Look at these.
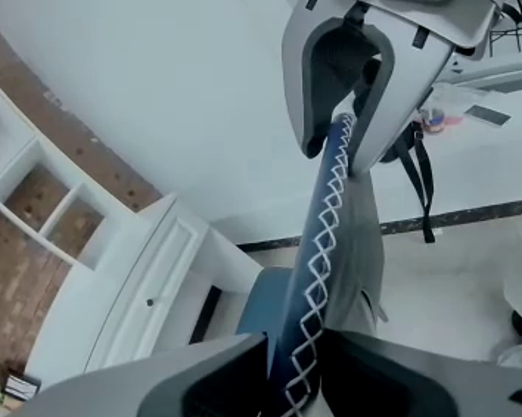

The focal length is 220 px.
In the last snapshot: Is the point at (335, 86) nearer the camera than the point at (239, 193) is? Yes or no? Yes
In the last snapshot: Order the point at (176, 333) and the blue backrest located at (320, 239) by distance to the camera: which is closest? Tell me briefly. The blue backrest located at (320, 239).
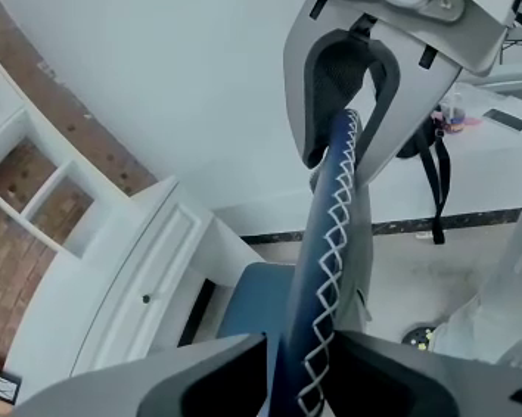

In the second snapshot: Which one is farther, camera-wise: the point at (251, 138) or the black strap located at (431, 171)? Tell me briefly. The point at (251, 138) is deeper.
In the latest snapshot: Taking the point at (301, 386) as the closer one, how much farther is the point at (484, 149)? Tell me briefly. 46.3 cm behind.
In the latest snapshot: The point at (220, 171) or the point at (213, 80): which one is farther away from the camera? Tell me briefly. That would be the point at (220, 171).
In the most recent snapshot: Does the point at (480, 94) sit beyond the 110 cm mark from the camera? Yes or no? No
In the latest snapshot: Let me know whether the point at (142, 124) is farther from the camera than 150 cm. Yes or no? No
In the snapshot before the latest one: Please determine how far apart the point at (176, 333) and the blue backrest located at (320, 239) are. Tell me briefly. Approximately 140.6 cm.
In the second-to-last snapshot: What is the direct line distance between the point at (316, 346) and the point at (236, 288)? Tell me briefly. Roughly 130.4 cm in a straight line.
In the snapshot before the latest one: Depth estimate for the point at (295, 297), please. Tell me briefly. I'd estimate 9.0 cm.
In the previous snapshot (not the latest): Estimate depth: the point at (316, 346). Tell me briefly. Approximately 7.8 cm.
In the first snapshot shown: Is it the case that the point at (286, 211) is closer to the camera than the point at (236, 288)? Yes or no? Yes
